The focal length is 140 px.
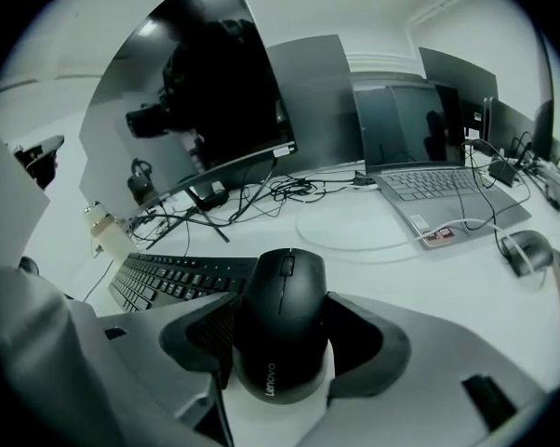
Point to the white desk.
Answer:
(419,282)

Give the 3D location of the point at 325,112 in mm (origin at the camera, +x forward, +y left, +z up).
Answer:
(317, -123, 305)

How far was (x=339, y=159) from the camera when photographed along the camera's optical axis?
0.41 m

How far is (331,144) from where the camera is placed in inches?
14.80

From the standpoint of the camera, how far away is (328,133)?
354 millimetres

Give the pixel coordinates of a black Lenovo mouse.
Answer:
(280, 318)

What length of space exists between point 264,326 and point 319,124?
17.81 inches

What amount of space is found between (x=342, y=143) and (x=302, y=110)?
15.3 cm

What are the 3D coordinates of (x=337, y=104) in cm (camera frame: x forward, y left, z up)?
(30.0, -15.5, 32.6)

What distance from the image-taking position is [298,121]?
34.5cm

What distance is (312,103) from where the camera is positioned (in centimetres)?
30.7

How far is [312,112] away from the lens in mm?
322

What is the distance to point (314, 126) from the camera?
1.138 feet

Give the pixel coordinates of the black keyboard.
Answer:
(172, 276)

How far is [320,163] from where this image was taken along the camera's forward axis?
0.42m

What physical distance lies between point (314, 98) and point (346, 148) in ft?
0.56
